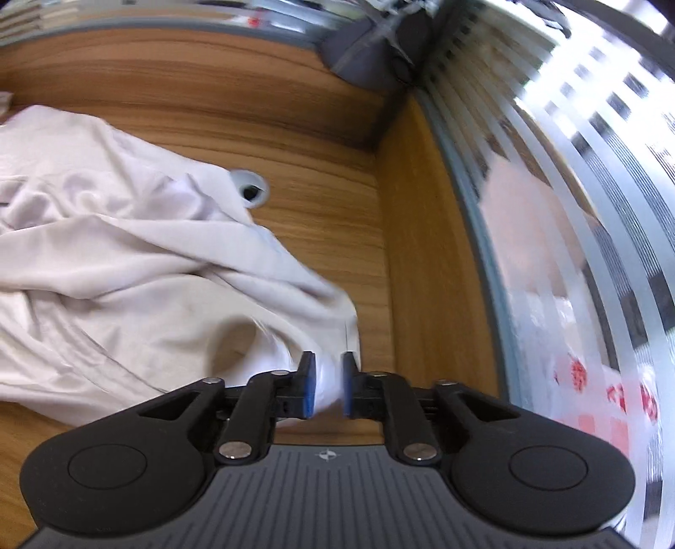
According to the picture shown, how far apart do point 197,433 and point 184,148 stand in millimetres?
367

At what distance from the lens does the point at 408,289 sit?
31.0cm

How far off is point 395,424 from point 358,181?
372 millimetres

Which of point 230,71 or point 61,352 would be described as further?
point 230,71

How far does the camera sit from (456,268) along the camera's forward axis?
0.253 metres

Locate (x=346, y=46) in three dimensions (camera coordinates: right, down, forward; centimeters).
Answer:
(2.7, -30.5, 32.5)

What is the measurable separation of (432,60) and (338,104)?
6.14 inches

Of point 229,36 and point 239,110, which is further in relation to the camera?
point 239,110

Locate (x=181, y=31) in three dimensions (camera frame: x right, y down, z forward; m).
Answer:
(-0.199, -0.344, 0.294)

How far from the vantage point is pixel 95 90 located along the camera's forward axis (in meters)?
0.335

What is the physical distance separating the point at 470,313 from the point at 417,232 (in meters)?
0.117

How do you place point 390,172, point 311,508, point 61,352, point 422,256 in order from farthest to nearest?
point 390,172 > point 422,256 > point 61,352 > point 311,508

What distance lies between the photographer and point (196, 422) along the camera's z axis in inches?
2.47

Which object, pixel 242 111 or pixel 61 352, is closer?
pixel 61 352

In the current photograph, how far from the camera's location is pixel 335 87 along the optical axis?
15.34 inches

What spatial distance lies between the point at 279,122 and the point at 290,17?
0.160 metres

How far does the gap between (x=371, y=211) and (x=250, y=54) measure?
0.279m

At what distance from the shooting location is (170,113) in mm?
357

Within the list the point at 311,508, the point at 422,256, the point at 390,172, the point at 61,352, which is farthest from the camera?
the point at 390,172

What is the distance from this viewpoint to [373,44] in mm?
317

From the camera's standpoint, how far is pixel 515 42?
0.656ft

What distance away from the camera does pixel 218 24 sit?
29.6 cm

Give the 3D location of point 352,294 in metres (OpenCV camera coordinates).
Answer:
(0.026, 0.012, 0.314)
